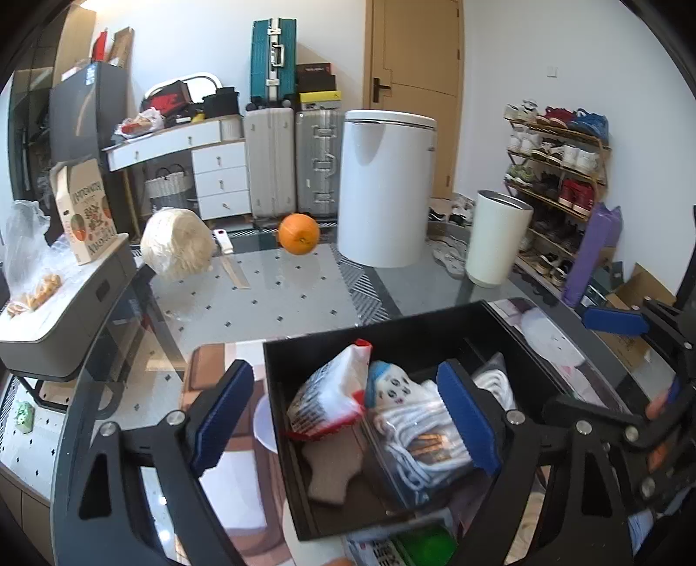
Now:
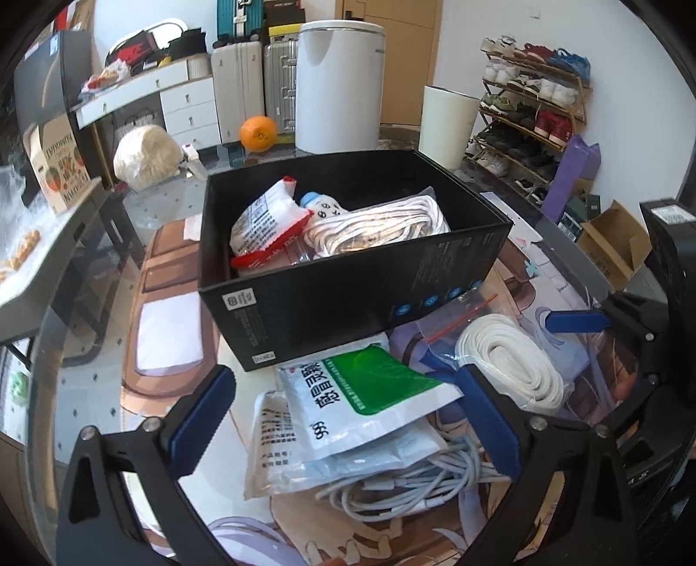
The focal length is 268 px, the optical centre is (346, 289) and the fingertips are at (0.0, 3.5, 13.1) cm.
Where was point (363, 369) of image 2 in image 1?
[433, 558]
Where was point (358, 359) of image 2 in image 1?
[429, 547]
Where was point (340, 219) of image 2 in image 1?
[414, 408]
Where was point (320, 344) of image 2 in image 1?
[389, 524]
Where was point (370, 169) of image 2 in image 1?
[438, 329]
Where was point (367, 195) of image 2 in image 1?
[430, 352]
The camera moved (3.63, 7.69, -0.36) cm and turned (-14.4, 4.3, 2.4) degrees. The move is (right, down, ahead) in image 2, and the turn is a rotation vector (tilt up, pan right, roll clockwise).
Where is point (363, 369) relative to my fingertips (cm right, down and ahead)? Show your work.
Same point in image 1: (433, 558)
Lens distortion: too large to triangulate
Estimated depth ≈ 12.4 cm
Right of the camera = (x - centre x) · depth / focal length = (363 - 346) · 12.4 / 268 = 0.8 cm
Down from the camera = (y - centre y) · depth / focal length = (369 - 289) · 12.4 / 268 = 3.7 cm
Offset = (right, down, depth) - fingertips = (0.8, 3.7, 12.4) - (0.0, 3.5, 13.1) = (0.8, 0.2, -0.7) cm
Is that point where the fingertips would close? yes
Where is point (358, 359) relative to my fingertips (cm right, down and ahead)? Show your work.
Same point in image 1: (429, 547)
Lens distortion: too large to triangulate
Estimated depth ≈ 13.4 cm
Right of the camera = (x - centre x) · depth / focal length = (358 - 346) · 13.4 / 268 = 0.6 cm
Down from the camera = (y - centre y) · depth / focal length = (359 - 289) · 13.4 / 268 = 3.5 cm
Offset = (right, down, depth) - fingertips = (0.6, 3.5, 13.4) - (0.0, 3.5, 13.1) = (0.6, 0.0, 0.3) cm
Is that point where the fingertips would close? yes
